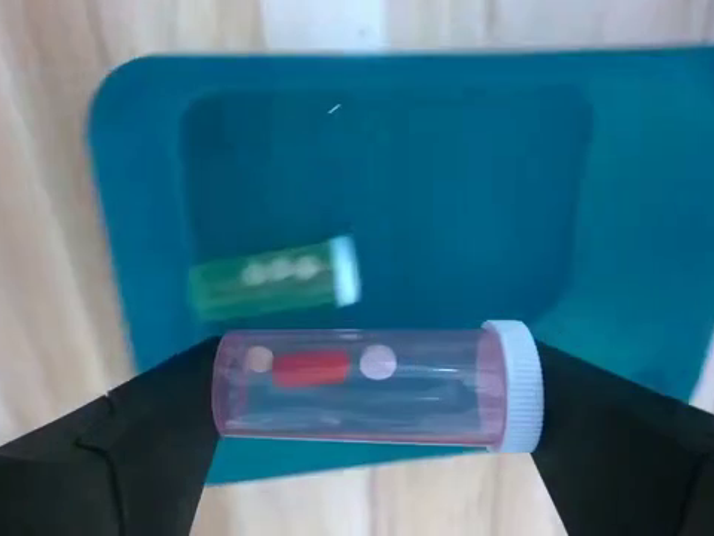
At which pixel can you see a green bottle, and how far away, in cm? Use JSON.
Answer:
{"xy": [275, 279], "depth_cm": 18.2}

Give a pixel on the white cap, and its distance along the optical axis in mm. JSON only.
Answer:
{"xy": [527, 389], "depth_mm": 92}

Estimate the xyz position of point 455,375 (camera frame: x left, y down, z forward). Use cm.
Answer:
(-1.8, 2.0, 9.1)

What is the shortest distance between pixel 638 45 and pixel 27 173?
237 millimetres

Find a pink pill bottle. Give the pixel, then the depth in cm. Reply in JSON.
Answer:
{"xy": [350, 383], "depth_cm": 9.2}

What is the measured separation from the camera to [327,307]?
0.206 metres

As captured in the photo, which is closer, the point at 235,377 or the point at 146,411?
the point at 146,411

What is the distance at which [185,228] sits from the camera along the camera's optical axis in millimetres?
182

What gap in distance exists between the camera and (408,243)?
20.5 cm

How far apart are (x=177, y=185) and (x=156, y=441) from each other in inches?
5.00

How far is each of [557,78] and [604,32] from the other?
2.4cm

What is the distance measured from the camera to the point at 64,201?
173mm

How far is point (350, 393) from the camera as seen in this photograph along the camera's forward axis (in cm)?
9.1

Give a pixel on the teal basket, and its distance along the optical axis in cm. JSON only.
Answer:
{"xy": [649, 177], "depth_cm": 21.5}

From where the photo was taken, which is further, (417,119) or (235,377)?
(417,119)

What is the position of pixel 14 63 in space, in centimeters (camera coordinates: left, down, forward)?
(11.6, -6.9, 15.4)

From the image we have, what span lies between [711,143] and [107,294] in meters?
0.224

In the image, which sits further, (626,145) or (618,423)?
(626,145)

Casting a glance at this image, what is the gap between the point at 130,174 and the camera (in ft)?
0.413

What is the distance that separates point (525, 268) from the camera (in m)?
0.221

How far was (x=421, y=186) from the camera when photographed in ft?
0.648
